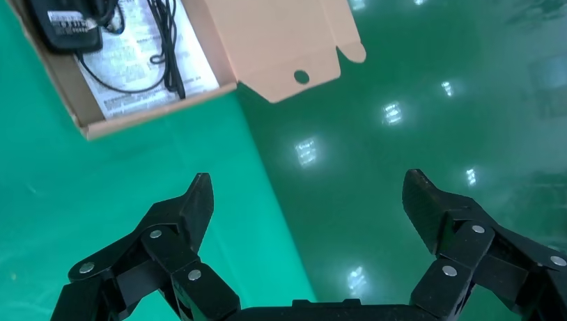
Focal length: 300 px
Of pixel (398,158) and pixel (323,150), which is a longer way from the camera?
pixel (398,158)

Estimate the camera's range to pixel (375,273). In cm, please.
50.3

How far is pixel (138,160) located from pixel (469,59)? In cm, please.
67.8

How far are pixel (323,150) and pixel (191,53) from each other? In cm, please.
22.9

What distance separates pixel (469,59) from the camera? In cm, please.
65.0

